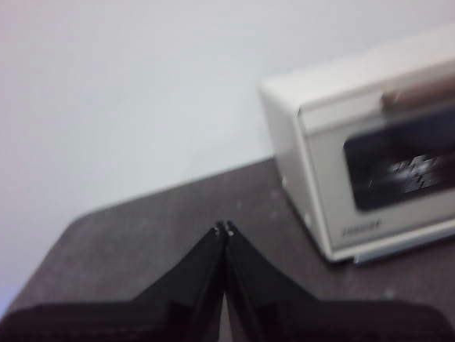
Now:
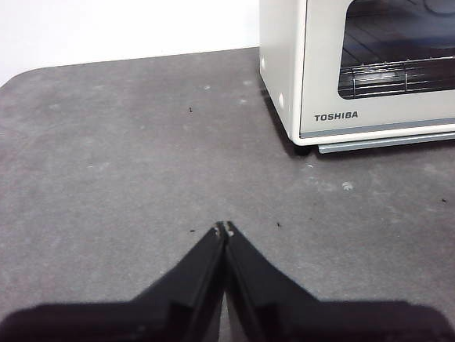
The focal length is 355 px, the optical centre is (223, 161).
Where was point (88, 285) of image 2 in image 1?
out of view
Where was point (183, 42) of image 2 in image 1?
[211, 165]
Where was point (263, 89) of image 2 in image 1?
[289, 200]
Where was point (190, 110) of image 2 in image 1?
hidden
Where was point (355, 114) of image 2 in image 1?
[378, 223]
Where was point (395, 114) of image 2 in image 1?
[416, 215]
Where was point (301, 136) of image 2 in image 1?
[334, 251]
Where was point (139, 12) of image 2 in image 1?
[169, 149]
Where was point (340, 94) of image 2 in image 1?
[359, 208]
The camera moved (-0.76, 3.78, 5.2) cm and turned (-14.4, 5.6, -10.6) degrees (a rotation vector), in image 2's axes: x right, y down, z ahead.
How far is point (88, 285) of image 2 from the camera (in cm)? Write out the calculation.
Match in image 1: out of view, so can't triangulate
Depth ≈ 26.0 cm
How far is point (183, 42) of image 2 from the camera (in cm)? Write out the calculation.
Match in image 1: (211, 165)
Lens distortion: small
Corrected for the turn = (211, 165) rotated by (14.4, -5.6, 10.6) degrees = (183, 68)
Parallax in y = 68 - 42 = 26 px
Pixels from centre = 68 - 161 = -93 px
Depth = (focal length × move down - pixels from centre × move ahead) / parallax = (355 × 3.78 - (-93) × 5.2) / 26 = (1341.9 - (-483.6)) / 26 = 1825.5 / 26 = 70.2 cm
